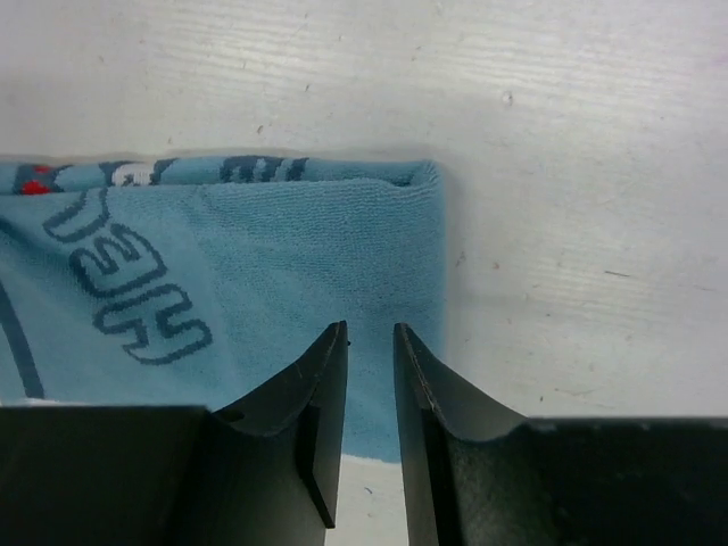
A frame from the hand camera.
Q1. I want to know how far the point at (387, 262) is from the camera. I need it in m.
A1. Its depth is about 0.183 m.

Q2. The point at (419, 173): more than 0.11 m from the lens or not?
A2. Yes.

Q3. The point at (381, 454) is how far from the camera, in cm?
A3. Somewhere near 21.8 cm.

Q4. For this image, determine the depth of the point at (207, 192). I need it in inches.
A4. Roughly 7.3 in.

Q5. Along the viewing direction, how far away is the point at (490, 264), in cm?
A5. Roughly 19.0 cm.

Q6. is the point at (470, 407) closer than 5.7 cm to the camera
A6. No.

